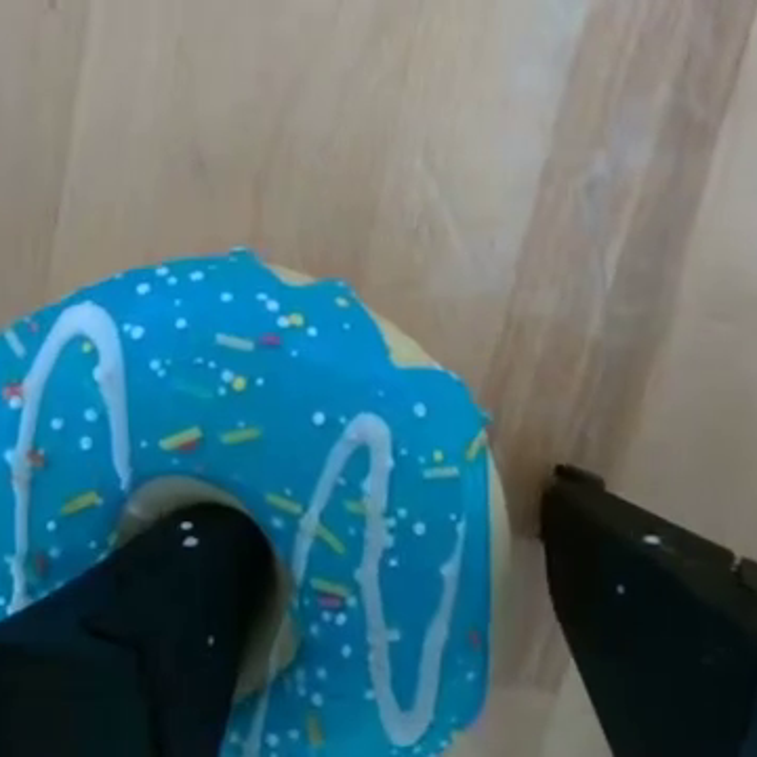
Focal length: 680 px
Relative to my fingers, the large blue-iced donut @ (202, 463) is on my left.
